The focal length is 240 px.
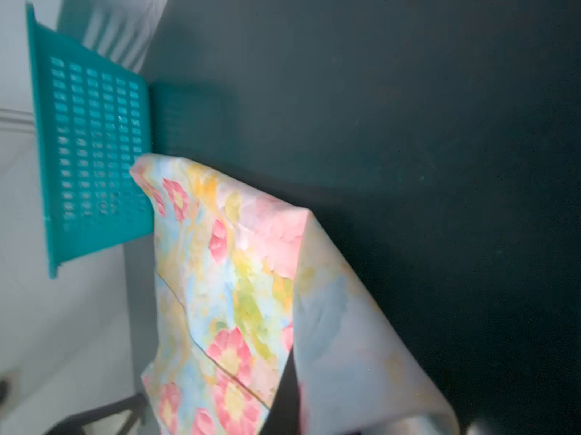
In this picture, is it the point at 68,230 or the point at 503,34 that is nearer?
the point at 503,34

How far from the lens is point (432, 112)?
82 mm

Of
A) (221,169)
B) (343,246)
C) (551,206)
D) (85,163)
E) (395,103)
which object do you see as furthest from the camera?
(85,163)

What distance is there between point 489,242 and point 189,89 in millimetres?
270

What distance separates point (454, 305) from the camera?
0.081 m

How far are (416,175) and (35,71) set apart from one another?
13.40 inches

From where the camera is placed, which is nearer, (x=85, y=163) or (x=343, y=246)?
(x=343, y=246)

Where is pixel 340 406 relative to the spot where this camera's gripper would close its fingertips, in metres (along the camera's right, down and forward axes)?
(0.008, -0.004, -0.034)

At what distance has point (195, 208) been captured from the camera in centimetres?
21.6

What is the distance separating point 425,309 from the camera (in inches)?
3.50

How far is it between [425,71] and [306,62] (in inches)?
2.50

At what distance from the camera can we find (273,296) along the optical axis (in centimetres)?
14.0

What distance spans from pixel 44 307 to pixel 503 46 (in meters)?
0.791

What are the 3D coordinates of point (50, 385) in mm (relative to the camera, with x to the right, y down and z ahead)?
(-507, 331, 554)

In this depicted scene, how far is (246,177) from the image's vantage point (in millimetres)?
173

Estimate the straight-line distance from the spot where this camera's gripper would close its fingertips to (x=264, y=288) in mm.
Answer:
54

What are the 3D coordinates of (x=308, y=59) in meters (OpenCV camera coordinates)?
(0.009, -0.077, 0.124)

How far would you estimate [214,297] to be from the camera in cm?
19.3

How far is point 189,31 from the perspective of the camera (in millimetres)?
240

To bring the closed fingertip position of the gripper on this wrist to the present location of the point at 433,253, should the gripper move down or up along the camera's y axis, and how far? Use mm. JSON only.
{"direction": "up", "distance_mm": 36}

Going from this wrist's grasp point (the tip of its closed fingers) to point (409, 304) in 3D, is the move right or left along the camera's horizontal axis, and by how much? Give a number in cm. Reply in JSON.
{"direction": "right", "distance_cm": 4.2}

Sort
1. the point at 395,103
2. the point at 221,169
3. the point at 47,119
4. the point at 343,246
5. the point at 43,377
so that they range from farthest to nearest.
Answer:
the point at 43,377 > the point at 47,119 > the point at 221,169 > the point at 343,246 > the point at 395,103

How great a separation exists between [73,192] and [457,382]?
356mm

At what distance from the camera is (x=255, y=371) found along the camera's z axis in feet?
0.520

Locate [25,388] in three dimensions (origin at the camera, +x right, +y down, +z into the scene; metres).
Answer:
(-0.533, 0.324, 0.533)

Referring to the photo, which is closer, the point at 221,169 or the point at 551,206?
the point at 551,206

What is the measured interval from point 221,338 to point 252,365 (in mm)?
37
